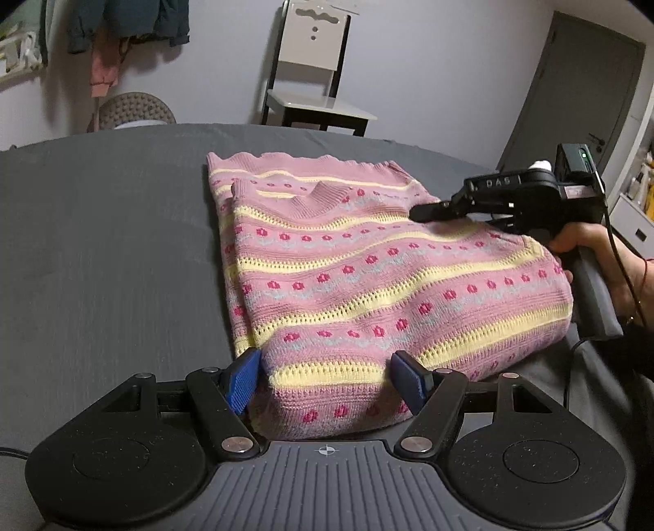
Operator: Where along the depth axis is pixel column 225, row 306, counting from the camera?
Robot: 176 mm
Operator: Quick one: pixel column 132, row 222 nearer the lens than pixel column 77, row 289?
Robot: no
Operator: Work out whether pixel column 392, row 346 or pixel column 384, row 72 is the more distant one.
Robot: pixel column 384, row 72
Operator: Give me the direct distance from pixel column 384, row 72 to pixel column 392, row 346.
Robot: 1832 mm
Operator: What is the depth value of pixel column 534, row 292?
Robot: 172 mm
